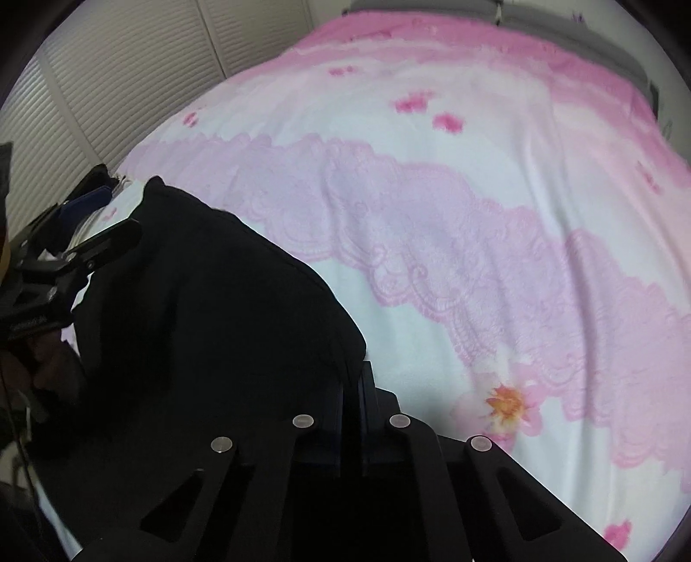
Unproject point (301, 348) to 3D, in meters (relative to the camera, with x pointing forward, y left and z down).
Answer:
(0.144, 0.027, 0.028)

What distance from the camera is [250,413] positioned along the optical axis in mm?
138

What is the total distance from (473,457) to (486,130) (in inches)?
10.51

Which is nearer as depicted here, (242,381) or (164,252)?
(242,381)

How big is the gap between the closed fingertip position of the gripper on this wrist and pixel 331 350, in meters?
0.016

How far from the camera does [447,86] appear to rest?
0.862ft

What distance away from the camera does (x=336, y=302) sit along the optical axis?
14.8 centimetres

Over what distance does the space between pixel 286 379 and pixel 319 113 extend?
0.310 m

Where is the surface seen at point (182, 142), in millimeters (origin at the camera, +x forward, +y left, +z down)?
(412, 357, -331)

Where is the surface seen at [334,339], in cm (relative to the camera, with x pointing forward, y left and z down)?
(13.9, 0.8, 2.2)

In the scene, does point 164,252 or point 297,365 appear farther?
point 164,252

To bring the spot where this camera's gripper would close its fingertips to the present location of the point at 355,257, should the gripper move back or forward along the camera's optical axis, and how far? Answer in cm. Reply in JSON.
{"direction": "forward", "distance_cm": 3.2}

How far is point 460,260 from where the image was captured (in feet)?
0.513

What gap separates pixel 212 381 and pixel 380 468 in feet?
0.422

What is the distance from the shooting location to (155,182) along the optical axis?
28.3cm

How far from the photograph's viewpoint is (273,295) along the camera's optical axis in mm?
159

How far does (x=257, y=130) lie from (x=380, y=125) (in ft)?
0.636

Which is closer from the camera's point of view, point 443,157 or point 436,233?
point 436,233

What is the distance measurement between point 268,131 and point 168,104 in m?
1.352

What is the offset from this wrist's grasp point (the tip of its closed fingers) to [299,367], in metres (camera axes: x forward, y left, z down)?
(0.012, 0.029, 0.002)

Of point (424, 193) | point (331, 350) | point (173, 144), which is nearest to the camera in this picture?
point (331, 350)

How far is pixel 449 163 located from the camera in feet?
0.613

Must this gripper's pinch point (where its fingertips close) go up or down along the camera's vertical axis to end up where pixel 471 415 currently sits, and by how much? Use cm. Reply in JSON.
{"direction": "down", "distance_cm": 2.6}

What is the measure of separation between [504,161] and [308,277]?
0.635 ft

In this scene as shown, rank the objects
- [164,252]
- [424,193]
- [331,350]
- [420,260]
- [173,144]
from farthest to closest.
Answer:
[173,144]
[164,252]
[424,193]
[420,260]
[331,350]

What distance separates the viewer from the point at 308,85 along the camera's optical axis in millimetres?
345

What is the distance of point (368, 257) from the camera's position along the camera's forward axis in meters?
0.160
